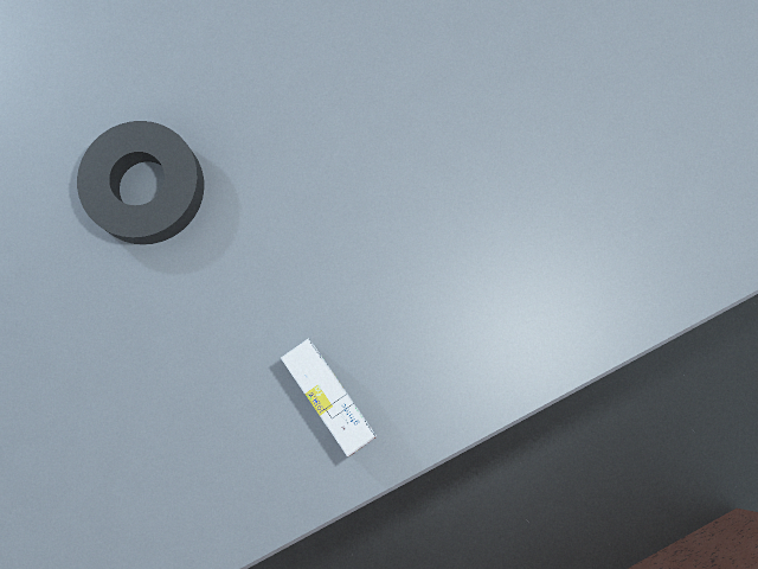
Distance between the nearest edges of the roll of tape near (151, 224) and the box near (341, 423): 100 millimetres
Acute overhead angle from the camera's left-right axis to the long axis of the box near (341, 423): 55°
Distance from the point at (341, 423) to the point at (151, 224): 157 millimetres
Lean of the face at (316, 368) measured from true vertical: 90°
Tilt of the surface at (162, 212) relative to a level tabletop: 0°
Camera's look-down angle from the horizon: 80°
